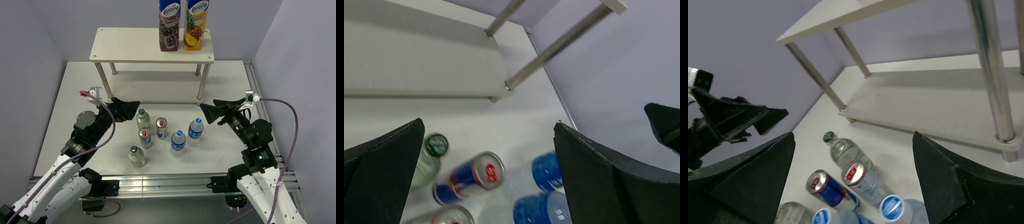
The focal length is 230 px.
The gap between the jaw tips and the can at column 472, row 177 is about 0.178 m.
